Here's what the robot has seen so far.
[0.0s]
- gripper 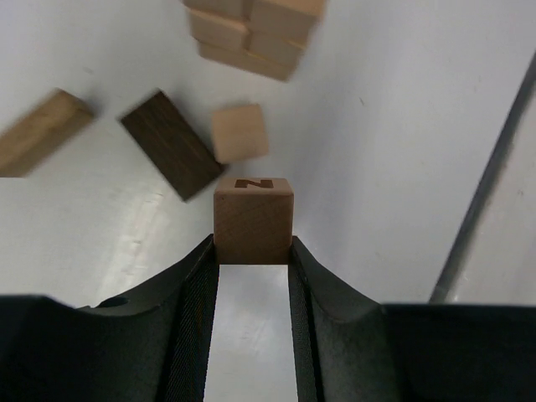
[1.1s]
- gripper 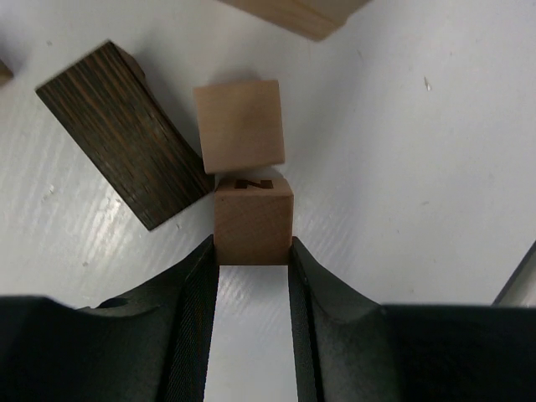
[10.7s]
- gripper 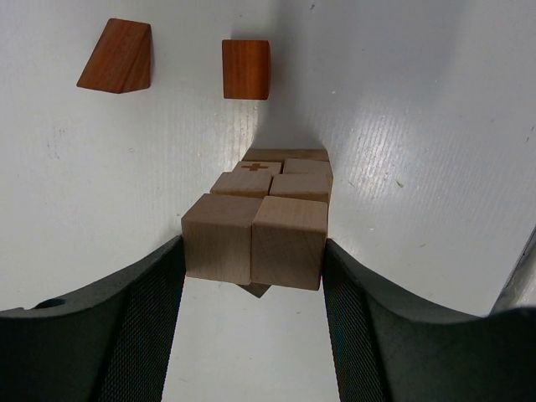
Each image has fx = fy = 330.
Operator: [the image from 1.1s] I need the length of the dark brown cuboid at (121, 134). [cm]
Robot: 5.9
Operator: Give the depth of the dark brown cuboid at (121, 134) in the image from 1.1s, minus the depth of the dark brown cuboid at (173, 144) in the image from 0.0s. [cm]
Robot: -6.8
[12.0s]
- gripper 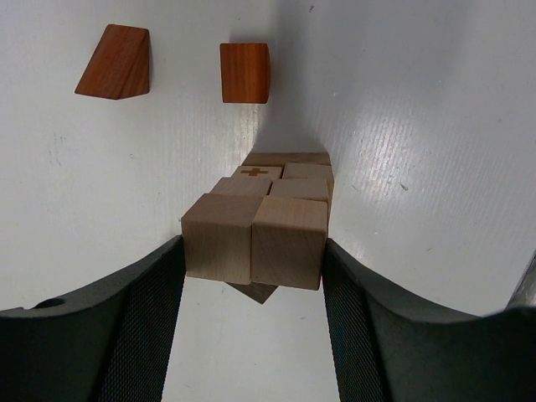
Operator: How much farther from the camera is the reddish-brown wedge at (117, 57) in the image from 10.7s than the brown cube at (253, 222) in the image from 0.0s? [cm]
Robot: 8.5
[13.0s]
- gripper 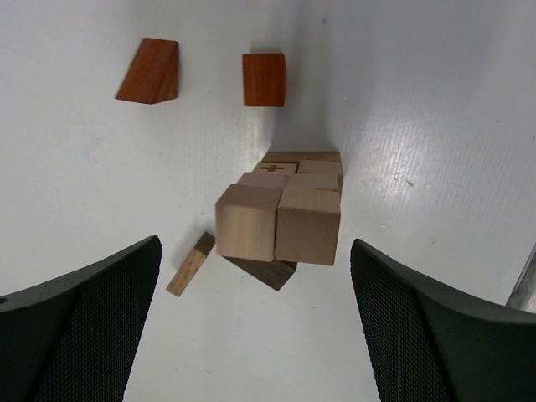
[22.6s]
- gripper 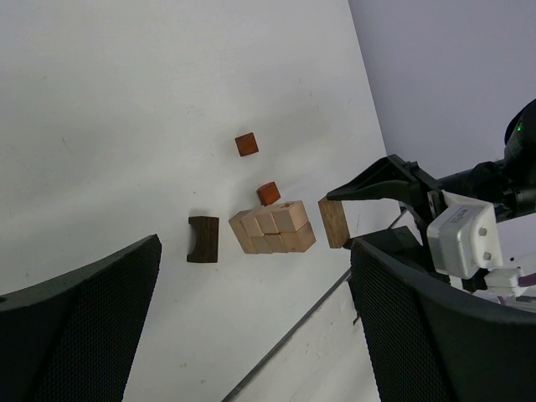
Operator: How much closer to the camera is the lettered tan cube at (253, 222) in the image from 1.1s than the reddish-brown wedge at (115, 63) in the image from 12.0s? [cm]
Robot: 8.4
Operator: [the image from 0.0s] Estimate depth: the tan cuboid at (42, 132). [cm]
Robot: 17.7
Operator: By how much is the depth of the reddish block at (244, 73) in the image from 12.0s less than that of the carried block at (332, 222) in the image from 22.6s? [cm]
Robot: 17.1
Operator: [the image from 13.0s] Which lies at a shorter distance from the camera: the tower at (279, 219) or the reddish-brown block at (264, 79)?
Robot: tower
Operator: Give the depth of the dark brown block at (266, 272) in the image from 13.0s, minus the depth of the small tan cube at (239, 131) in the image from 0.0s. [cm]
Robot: 9.9
